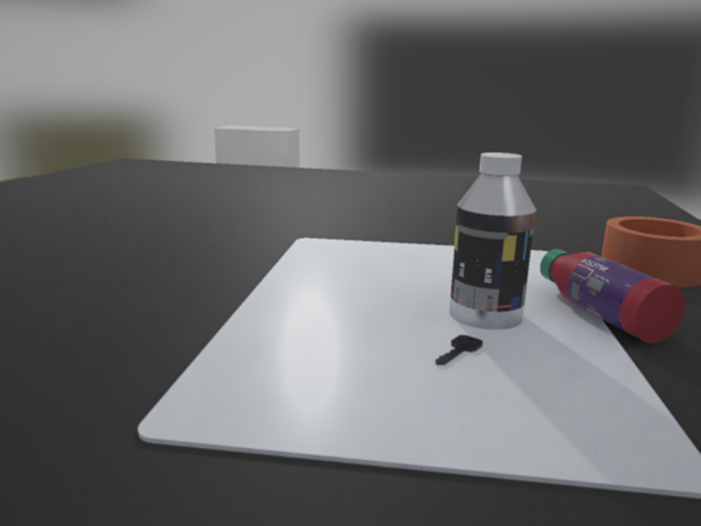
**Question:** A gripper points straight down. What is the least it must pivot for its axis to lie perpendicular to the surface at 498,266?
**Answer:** 90 degrees

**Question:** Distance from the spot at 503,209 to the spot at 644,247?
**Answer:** 224 mm

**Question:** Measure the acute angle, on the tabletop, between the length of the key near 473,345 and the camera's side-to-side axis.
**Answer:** 51 degrees

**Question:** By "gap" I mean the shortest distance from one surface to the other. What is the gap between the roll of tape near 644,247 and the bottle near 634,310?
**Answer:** 80 mm

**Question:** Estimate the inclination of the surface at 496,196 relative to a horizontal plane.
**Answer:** 57 degrees

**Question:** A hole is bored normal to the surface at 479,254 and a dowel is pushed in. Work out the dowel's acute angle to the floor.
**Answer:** 0 degrees

